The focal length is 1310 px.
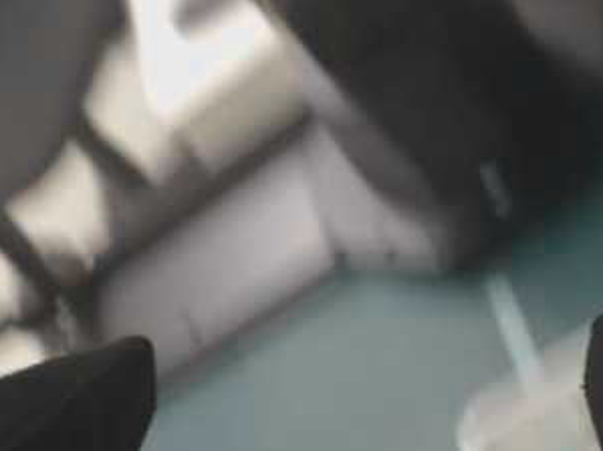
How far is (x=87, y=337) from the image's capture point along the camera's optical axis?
74.6 cm

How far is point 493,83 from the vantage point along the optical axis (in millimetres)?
615

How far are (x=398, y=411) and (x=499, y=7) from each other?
202mm

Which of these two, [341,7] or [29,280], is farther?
[29,280]

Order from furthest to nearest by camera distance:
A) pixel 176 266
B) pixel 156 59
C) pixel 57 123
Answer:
pixel 57 123 > pixel 156 59 > pixel 176 266

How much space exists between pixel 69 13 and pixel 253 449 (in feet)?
3.369

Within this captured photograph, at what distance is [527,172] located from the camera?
1.980ft

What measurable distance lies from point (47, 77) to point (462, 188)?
3.168 ft

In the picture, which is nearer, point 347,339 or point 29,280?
point 347,339

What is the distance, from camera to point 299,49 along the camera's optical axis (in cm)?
62.0

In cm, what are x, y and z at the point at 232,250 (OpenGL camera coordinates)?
(-3.8, -1.4, -71.3)

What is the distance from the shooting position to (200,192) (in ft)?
2.453

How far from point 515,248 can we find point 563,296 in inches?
1.71

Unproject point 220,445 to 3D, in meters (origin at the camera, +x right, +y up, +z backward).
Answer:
(-0.041, -0.110, -0.634)

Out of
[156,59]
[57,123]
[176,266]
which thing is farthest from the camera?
[57,123]

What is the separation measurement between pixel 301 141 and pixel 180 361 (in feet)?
0.471

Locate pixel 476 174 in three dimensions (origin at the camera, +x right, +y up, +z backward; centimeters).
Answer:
(8.2, 2.4, -60.6)

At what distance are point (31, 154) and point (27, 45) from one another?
0.217 metres

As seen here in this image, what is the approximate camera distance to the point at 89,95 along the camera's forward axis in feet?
4.726

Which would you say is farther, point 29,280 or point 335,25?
point 29,280

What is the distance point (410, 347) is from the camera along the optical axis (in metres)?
0.592

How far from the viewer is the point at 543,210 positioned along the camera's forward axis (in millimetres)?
588

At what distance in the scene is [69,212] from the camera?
1401 millimetres
